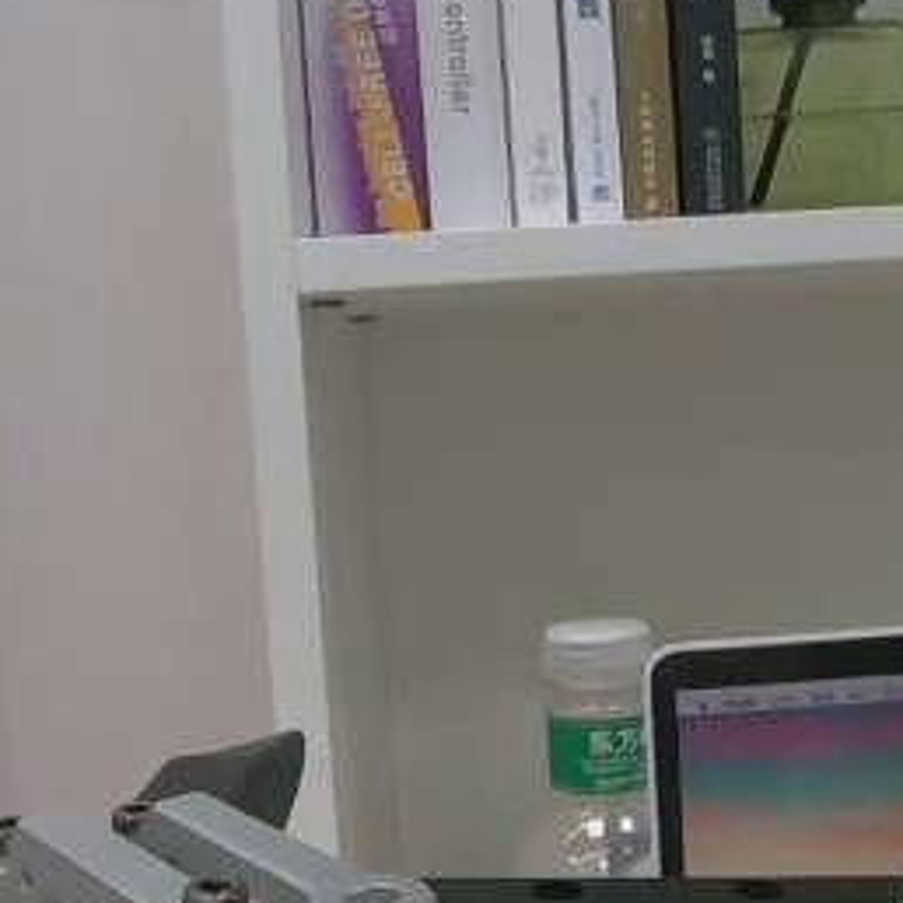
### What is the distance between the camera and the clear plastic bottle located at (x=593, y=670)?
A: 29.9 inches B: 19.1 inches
B: 19.1 inches

